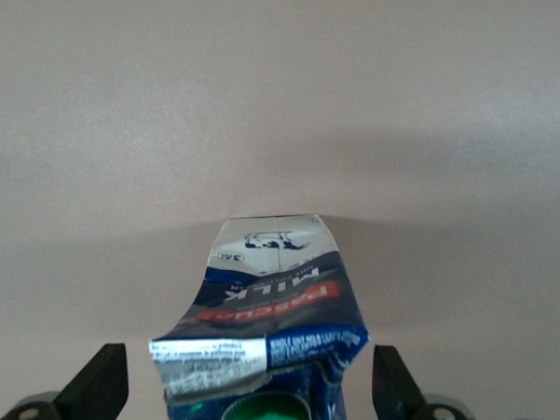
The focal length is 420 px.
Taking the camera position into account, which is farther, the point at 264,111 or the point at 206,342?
the point at 264,111

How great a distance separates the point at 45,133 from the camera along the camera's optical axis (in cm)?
30.5

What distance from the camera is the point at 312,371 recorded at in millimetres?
132

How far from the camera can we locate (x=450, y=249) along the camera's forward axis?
32.0cm

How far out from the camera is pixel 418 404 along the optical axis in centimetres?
11.3

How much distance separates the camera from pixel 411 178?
1.019ft

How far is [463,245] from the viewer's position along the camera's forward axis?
0.319m

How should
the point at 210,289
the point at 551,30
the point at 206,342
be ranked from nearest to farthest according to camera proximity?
1. the point at 206,342
2. the point at 210,289
3. the point at 551,30

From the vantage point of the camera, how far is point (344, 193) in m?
0.312

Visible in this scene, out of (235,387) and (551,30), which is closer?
(235,387)

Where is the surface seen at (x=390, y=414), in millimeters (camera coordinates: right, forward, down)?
(33, 125, 61)

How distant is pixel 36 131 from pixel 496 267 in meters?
0.362

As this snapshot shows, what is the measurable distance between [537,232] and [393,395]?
25.9cm

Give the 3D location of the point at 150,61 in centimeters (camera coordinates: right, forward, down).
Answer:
(-9.2, 29.6, -10.6)

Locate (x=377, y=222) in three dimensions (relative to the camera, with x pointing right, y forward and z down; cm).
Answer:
(7.3, 31.6, 1.0)

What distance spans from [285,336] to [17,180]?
278mm

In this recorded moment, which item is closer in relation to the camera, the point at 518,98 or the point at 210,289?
the point at 210,289

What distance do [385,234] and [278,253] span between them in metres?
0.129

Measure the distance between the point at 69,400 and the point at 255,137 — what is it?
22.1 centimetres

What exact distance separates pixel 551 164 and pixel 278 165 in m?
0.202

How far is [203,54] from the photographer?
296 mm

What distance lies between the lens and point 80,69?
29.7 centimetres

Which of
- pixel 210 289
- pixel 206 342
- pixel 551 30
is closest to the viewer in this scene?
pixel 206 342
